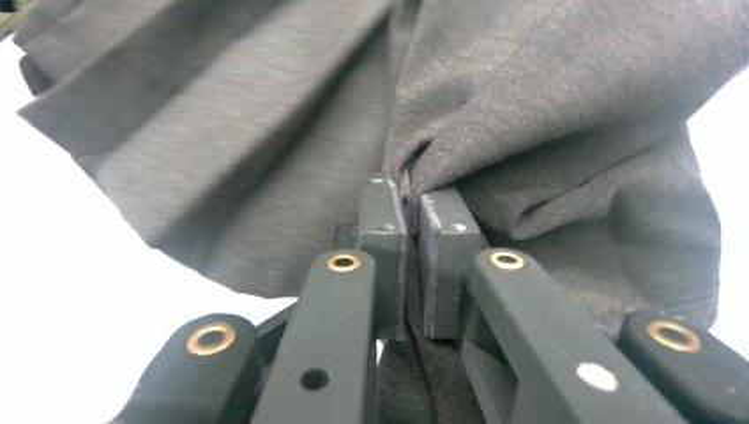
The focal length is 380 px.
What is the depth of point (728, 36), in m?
0.100
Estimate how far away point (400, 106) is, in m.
0.134
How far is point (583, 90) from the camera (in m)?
0.098
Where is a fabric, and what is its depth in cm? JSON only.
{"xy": [226, 108], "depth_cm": 16.8}
